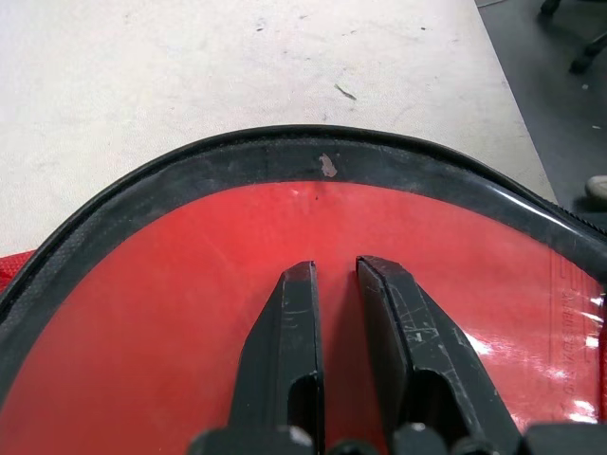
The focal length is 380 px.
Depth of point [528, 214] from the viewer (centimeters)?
I'd estimate 11.5 centimeters.
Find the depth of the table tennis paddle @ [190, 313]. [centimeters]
Depth: 10.4 centimeters.
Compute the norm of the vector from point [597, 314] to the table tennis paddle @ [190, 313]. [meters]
Looks like 0.114 meters.
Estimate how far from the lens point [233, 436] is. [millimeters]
Depth: 50 millimeters.
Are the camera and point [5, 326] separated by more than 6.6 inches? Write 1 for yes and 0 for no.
0
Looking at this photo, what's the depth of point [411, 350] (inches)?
Maybe 2.5 inches.
